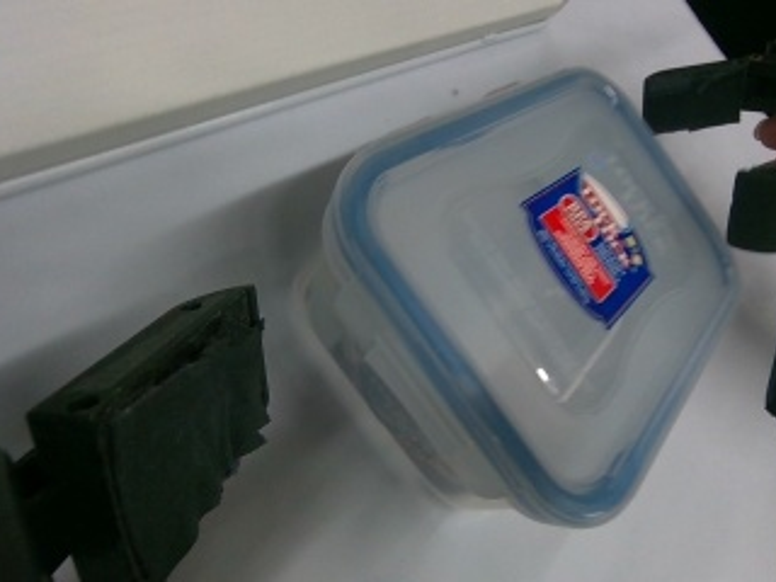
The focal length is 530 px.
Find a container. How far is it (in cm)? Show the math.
Pixel: (525, 292)
Edge pixels: (410, 130), (648, 470)
Size in pixels = sqrt((648 - 410)^2 + (470 - 130)^2) = 415 px
Physical size: about 9.3 cm
Distance = focal length * physical size / size in pixels = 530 * 9.3 / 415 = 11.9 cm
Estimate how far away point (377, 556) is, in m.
0.128
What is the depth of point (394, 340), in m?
0.101
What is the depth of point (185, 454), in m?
0.068
